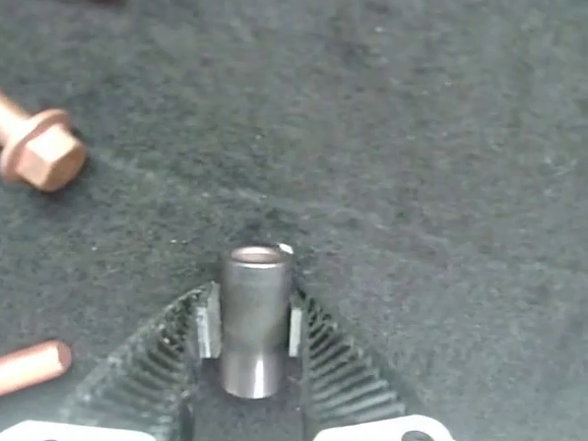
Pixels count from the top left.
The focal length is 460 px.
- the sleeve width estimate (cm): 1.6
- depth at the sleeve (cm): 11.0
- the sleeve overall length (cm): 3.9
